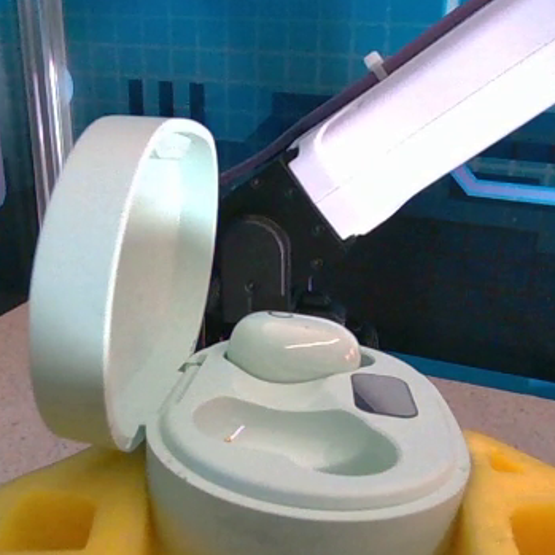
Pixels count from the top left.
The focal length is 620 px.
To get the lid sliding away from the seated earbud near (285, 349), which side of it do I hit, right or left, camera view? right
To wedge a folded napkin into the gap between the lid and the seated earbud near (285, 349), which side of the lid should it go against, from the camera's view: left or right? right
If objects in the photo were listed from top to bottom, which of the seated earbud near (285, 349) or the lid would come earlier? the lid
